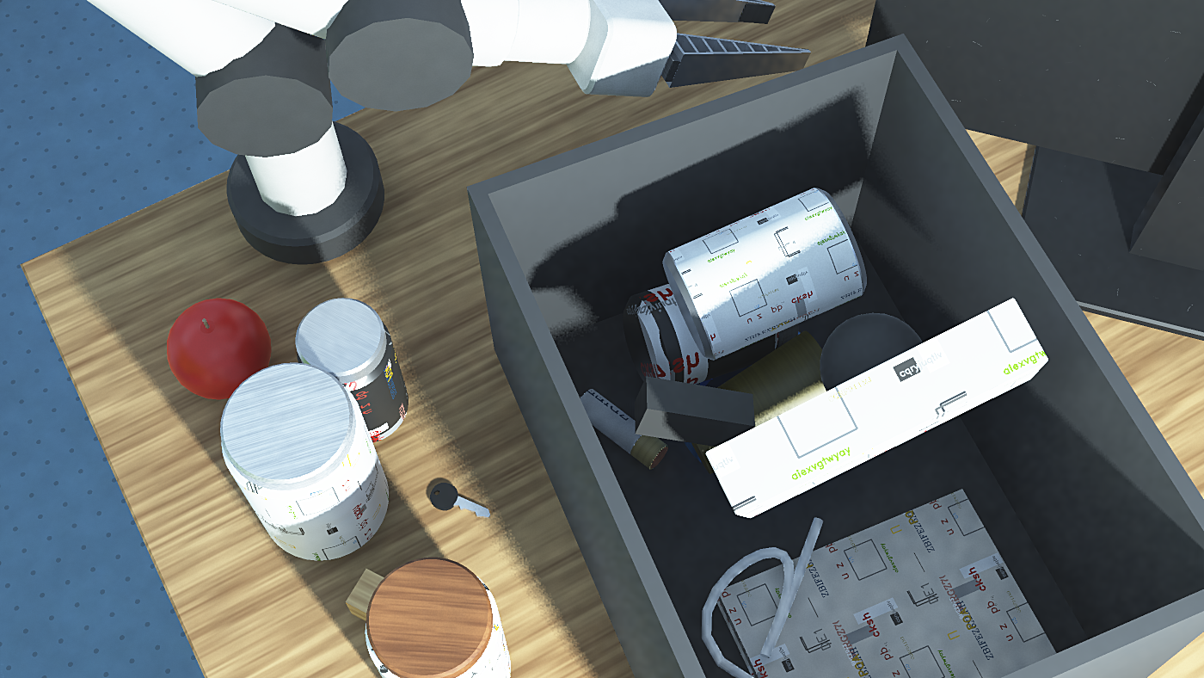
> Measure how far the spot at (892, 609) and the spot at (1016, 150) are from each other. Give it in centimeters. Use a full sentence.
distance from the spot at (892, 609) to the spot at (1016, 150) is roughly 40.6 cm
> Could you figure out which of the spot at (669, 475) and the block at (691, 412) is farther away? Use a full sentence.
From the camera's viewpoint, the farther of the spot at (669, 475) and the block at (691, 412) is the spot at (669, 475).
> Distance of the jar at (357, 360) from camera < 44 cm?
No
